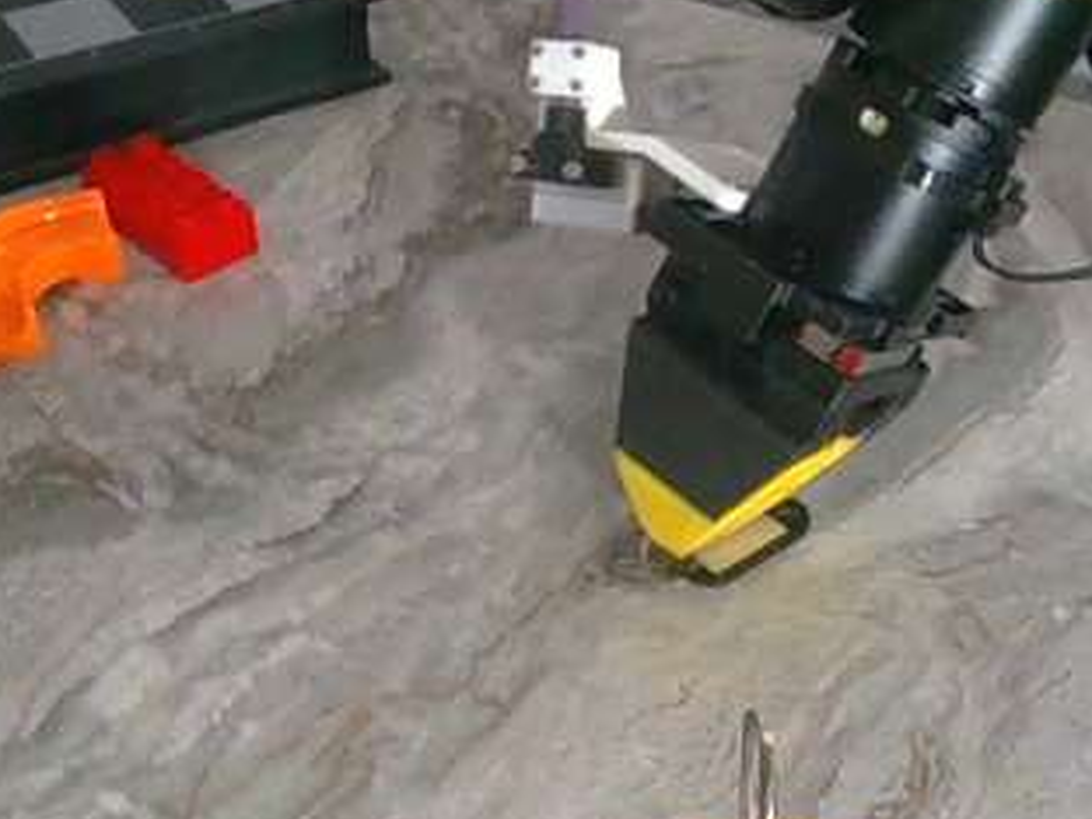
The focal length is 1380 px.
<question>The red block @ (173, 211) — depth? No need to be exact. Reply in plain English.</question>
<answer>19 inches, roughly.</answer>
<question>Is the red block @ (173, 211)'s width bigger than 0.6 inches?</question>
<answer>yes</answer>
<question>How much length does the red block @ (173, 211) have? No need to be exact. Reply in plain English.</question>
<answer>I'd guess 3 inches.</answer>
